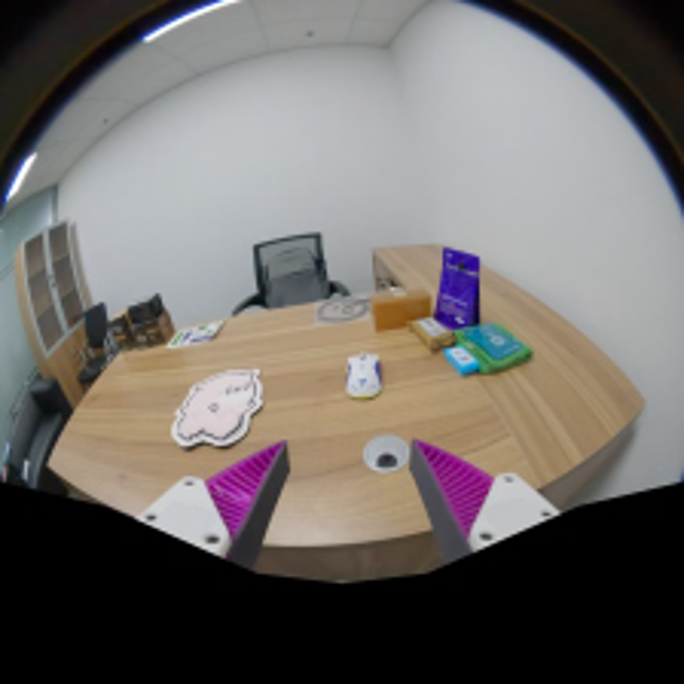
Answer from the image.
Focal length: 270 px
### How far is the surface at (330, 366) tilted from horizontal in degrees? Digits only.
0

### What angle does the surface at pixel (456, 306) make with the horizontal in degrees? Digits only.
79

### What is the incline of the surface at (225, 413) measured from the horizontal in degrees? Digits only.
9

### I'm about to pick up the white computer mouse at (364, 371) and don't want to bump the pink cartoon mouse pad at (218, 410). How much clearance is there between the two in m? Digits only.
0.16

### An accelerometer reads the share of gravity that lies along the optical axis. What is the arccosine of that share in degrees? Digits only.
60

